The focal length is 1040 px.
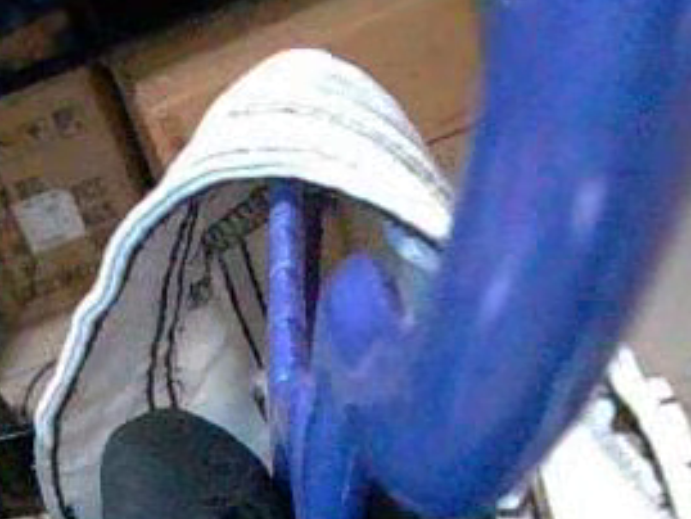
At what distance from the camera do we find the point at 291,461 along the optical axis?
78 millimetres

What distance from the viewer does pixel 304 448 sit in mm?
73

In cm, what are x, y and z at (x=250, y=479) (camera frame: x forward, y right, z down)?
(7.7, -0.7, 1.7)

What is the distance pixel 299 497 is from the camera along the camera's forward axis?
0.234 ft

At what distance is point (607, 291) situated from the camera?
6.1 cm

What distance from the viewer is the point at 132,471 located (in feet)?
0.26

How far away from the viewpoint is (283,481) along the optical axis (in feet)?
0.26

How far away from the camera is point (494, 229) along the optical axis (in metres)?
0.06

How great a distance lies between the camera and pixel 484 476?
0.210 feet

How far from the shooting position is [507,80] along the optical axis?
6.1cm

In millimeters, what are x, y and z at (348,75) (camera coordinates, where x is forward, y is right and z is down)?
(151, 0, -26)

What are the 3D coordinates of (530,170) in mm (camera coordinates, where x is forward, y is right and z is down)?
(60, 10, -5)
